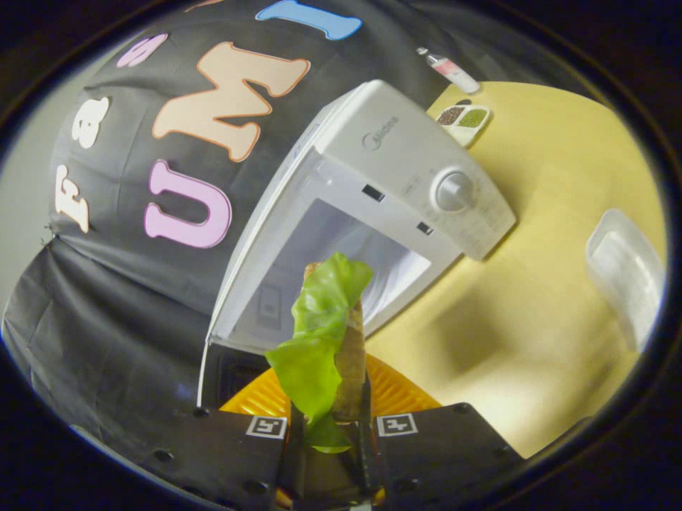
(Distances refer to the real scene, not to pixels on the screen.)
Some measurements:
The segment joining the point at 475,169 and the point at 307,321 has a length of 195 mm.
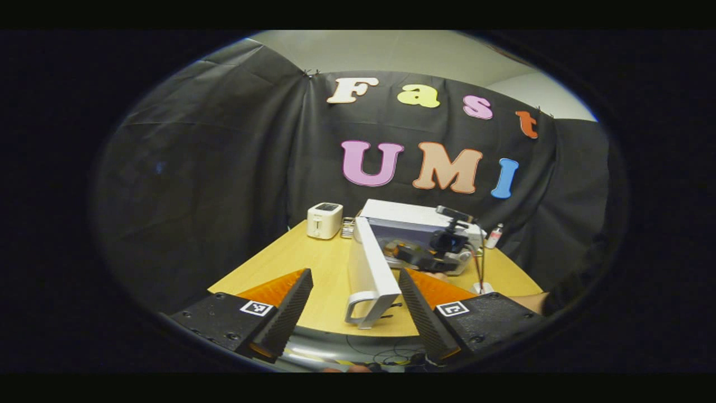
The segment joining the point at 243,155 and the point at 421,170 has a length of 850 mm.
